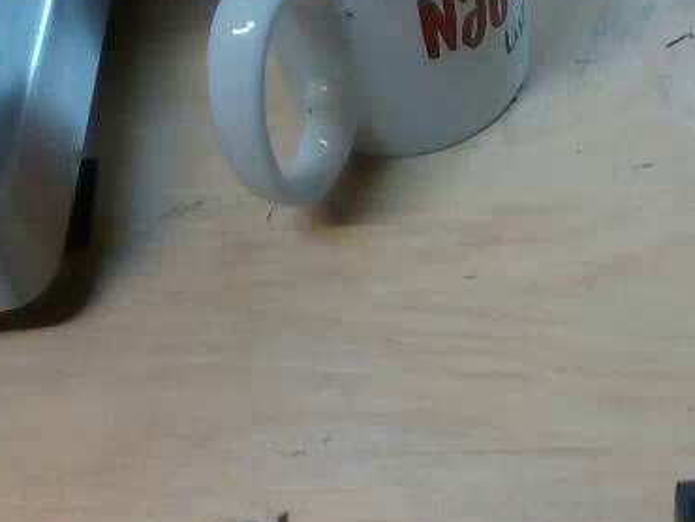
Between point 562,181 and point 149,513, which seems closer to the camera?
point 149,513

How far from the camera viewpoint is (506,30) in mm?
337

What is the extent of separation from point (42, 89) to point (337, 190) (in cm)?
8.9

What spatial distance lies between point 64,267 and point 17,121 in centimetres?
5.2

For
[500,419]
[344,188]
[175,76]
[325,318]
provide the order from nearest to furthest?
[500,419] < [325,318] < [344,188] < [175,76]

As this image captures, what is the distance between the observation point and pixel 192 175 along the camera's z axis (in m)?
0.373

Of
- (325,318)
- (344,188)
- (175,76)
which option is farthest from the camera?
(175,76)

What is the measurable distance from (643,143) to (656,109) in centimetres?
1.4

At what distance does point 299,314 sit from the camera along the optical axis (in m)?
0.332

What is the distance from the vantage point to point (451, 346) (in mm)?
315

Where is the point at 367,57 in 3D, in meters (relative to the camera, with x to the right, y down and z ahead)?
(0.006, -0.056, 0.321)

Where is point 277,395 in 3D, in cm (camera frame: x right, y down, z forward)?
(-1.9, 3.7, 31.8)

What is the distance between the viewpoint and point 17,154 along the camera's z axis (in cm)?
32.5

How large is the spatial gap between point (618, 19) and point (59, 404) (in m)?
0.211

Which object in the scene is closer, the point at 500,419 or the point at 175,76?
the point at 500,419

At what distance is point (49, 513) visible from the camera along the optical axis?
31.2 cm

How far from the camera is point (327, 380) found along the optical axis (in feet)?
1.042

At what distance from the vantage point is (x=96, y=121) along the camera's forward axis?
1.296 feet

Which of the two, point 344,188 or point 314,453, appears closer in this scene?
point 314,453

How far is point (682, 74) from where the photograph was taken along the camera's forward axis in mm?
354

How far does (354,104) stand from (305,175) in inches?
1.03

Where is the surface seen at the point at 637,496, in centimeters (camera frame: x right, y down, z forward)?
(7.2, 5.9, 27.8)

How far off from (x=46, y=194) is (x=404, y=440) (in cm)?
12.5
